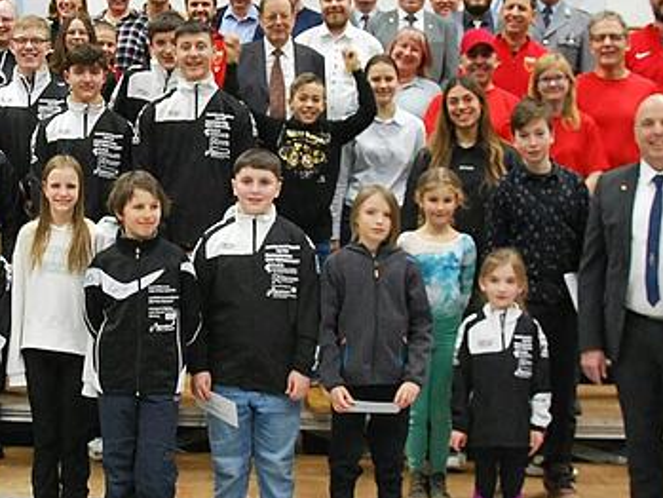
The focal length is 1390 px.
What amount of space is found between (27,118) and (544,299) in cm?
262

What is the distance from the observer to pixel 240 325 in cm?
522

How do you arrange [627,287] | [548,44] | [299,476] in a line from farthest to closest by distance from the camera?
[548,44], [299,476], [627,287]

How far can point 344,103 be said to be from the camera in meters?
6.73

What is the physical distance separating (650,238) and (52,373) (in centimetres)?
231

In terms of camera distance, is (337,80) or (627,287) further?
(337,80)

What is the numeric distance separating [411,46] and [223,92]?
111 cm

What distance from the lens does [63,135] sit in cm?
619

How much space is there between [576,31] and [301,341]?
347 centimetres

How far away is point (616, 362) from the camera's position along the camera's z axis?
5.06 metres

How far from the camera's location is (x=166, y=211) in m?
5.38

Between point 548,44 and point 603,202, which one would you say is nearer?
point 603,202

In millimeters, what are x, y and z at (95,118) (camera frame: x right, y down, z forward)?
(-1028, -570, 6199)

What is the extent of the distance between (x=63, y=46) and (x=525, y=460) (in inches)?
123

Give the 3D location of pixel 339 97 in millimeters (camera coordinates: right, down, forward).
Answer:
(39, -732, 6767)

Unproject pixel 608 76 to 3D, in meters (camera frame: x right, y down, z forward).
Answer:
(1.35, -0.84, 6.69)

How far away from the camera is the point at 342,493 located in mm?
5264

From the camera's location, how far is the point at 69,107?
6.29 m

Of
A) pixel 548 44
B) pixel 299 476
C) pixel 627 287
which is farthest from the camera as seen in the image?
pixel 548 44

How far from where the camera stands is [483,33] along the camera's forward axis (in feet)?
22.4

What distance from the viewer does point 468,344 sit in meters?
5.24

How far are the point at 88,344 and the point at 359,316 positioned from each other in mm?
1024
